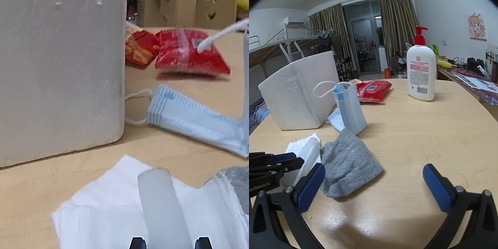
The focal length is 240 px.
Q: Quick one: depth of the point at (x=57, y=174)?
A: 6.7 inches
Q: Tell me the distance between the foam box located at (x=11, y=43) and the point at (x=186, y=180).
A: 5.6 inches
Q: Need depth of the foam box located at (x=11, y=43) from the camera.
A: 4.8 inches
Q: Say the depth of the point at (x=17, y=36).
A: 4.7 inches
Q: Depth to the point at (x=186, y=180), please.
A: 6.2 inches
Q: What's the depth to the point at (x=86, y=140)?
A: 7.1 inches
